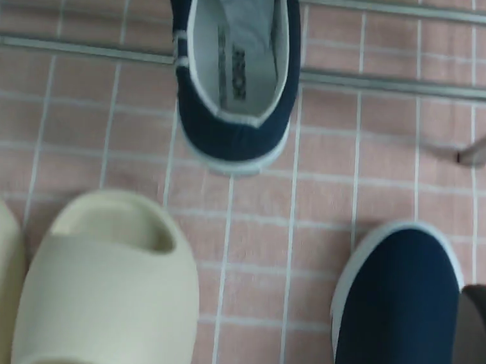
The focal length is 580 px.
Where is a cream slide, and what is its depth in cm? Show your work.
Location: (107, 310)
Edges: (20, 302), (198, 302)
Span in pixels = 198 - 20 = 178 px
Actual span ≈ 11.4 cm
Depth = focal length · actual span / span in pixels = 580 · 11.4 / 178 = 37.1 cm
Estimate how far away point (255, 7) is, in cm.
34.9
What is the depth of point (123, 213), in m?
0.41
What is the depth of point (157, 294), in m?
0.37
